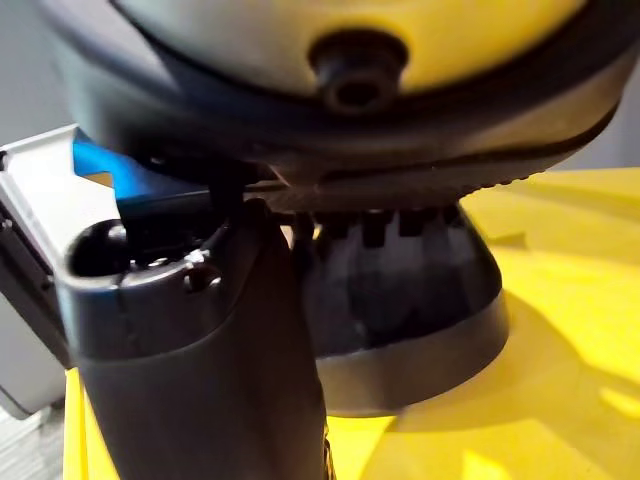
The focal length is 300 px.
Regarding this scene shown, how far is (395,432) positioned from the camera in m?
0.125

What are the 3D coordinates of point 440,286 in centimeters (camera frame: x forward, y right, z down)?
(12.5, 4.7, 1.7)

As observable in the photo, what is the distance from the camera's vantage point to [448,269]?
125mm

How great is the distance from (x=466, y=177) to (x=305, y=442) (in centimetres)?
7.3

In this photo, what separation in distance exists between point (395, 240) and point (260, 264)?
7.2 centimetres

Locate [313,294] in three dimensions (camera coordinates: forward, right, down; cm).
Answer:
(13.0, -0.6, 2.2)

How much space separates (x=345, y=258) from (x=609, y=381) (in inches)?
4.48

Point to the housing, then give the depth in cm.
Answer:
[420, 311], 12.5 cm

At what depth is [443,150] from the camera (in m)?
0.061

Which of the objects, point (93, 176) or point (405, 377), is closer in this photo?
point (93, 176)

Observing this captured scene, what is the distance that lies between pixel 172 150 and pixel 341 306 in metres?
0.089

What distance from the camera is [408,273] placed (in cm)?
12.4

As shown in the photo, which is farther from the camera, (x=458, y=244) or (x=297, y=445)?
(x=458, y=244)

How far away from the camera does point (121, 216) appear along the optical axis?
0.196ft

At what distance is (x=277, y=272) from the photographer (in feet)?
0.229

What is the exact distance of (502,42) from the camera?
48 millimetres

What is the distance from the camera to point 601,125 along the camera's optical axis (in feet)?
0.223

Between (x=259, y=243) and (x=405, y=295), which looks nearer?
(x=259, y=243)
